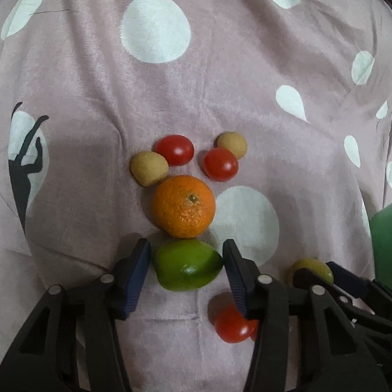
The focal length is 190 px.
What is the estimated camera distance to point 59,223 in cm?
7.3

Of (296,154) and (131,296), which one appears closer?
(131,296)

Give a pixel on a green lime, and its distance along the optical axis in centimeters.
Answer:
(187, 266), 9.6 centimeters

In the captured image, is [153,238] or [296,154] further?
[296,154]

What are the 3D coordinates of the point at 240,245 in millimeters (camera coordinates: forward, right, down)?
(140, 35, 39)

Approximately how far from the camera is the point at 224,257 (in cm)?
11.0

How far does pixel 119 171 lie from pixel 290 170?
0.546 feet

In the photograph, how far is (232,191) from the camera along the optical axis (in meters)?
0.16

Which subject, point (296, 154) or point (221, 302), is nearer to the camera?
point (221, 302)

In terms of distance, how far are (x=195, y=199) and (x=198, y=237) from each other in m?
0.04

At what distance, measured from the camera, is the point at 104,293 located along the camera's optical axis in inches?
2.51

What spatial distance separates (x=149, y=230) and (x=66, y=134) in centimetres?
8.5

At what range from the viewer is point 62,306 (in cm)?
5.1

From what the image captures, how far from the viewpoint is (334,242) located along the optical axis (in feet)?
0.54

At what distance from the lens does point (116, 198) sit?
107mm

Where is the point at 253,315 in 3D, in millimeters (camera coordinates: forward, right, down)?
(65, 25, 51)

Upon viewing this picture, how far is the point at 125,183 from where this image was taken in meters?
0.12

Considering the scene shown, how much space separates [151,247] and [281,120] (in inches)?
6.85
